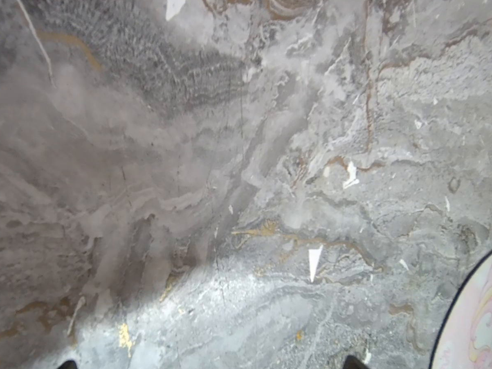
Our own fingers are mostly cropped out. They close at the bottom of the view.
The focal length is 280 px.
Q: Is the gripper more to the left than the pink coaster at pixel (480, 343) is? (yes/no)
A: yes
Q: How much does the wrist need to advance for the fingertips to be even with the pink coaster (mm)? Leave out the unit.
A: 112
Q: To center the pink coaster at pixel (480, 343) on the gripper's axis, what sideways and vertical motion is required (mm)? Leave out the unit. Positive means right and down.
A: (248, 128)
